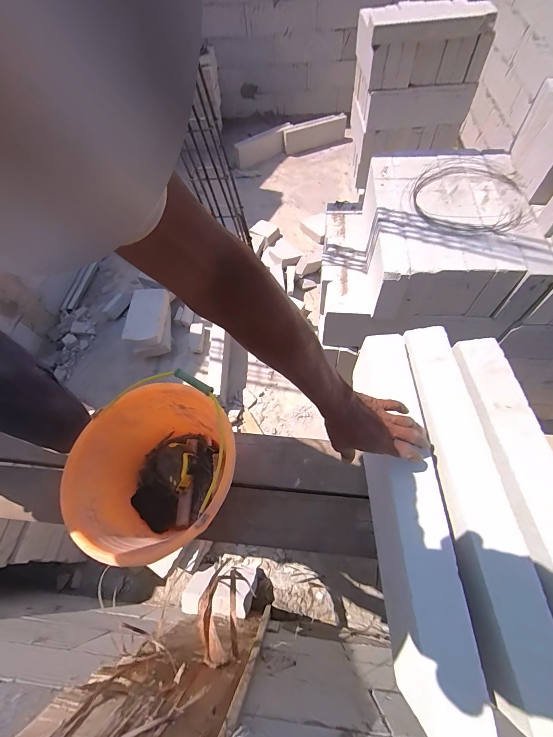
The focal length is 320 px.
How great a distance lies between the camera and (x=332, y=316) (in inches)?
42.06

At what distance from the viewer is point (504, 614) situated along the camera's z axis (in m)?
0.442

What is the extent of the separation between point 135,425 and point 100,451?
7.8 centimetres

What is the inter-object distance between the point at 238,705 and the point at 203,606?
23.7 centimetres

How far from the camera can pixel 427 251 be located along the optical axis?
894mm

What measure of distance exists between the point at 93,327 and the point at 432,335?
6.275 ft

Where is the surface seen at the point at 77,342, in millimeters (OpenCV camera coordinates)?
(-1205, -160, 1919)

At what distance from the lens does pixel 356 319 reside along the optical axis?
105.4 cm

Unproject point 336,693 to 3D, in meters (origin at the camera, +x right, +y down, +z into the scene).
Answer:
(0.133, 0.716, 0.698)

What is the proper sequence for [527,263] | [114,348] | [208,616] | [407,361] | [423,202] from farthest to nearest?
[114,348]
[423,202]
[527,263]
[208,616]
[407,361]

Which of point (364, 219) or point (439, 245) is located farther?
point (364, 219)

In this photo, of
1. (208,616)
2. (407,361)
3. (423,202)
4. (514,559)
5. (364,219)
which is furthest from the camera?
(364,219)

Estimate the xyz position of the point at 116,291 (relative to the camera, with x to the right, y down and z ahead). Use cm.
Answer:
(-100.1, -48.2, 198.5)

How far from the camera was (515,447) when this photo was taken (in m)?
0.529

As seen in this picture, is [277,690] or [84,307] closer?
[277,690]

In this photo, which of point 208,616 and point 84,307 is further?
point 84,307

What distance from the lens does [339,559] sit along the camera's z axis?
1345 mm

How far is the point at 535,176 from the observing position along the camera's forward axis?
89.5 cm

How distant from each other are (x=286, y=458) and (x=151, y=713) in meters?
0.464

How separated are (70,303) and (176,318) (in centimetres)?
71.2

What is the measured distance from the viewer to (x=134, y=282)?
77.35 inches

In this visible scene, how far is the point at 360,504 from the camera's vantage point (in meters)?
0.682

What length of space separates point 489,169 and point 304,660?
1.536 metres
